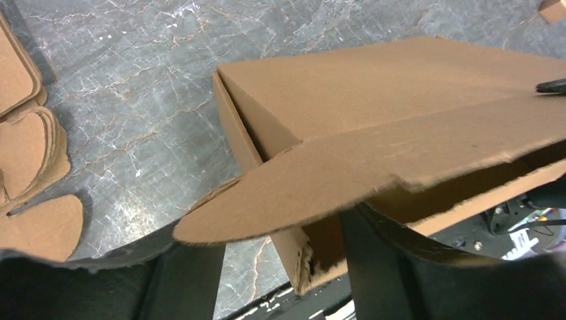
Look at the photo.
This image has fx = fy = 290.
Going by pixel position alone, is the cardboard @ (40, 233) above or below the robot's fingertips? The cardboard @ (40, 233) appears below the robot's fingertips in the image.
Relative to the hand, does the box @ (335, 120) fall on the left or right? right
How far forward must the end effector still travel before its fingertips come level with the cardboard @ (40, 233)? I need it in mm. It's 24 mm.
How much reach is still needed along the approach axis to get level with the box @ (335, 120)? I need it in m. Around 0.018 m forward.
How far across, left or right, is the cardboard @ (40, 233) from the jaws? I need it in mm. Maybe 200 mm left.
